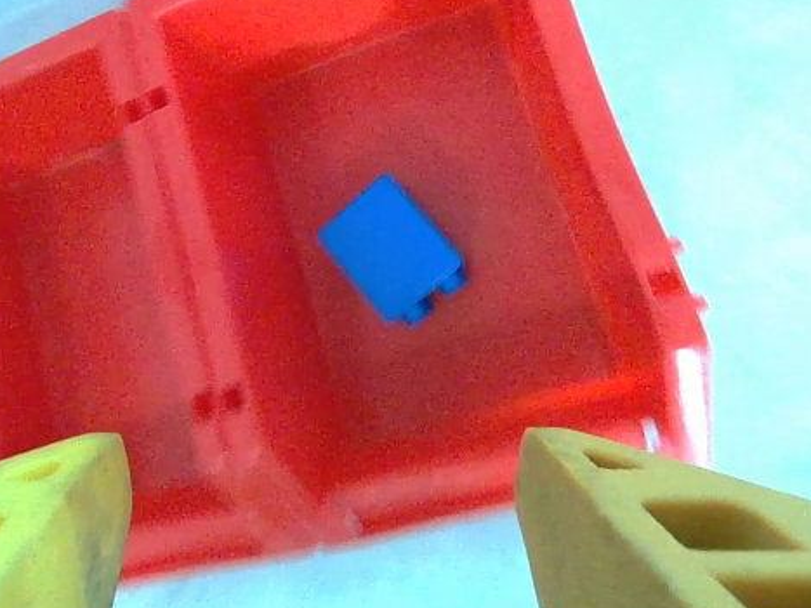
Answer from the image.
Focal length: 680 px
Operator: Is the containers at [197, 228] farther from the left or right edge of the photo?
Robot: Right.
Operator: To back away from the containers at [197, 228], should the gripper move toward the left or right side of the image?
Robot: Right.
